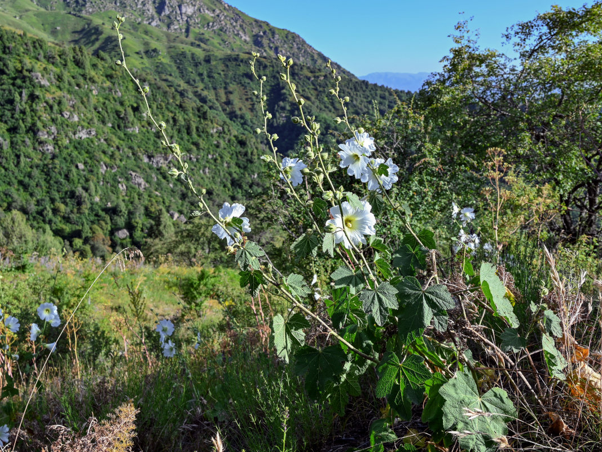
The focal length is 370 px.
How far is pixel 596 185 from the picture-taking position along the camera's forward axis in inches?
297

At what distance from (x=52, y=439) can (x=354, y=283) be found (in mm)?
1859

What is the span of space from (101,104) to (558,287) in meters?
90.8

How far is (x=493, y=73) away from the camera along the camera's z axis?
960 centimetres

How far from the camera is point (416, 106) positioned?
11651 millimetres

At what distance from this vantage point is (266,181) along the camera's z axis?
337 inches

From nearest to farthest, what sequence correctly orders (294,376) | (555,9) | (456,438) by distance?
(456,438) → (294,376) → (555,9)

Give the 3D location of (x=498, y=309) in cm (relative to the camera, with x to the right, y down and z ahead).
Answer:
(62, 26, 116)

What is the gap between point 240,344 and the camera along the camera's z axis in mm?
2462

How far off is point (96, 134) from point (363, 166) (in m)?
83.4

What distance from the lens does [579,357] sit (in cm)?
121

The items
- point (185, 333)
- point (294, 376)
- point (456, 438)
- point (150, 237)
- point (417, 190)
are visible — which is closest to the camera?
point (456, 438)

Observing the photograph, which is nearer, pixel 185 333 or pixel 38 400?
pixel 38 400

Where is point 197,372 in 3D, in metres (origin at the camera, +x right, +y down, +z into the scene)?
(-0.66, 0.94, 2.34)

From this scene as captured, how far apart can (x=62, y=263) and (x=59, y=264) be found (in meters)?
0.53

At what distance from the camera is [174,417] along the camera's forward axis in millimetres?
1877

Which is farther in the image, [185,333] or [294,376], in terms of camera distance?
[185,333]

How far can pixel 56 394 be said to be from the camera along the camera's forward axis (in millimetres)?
2265

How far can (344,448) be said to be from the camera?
145cm

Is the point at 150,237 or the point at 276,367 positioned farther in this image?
the point at 150,237

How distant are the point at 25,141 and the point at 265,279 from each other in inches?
3155

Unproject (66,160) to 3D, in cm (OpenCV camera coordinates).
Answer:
(-4127, -1147, 6402)

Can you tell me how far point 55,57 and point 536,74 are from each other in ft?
302
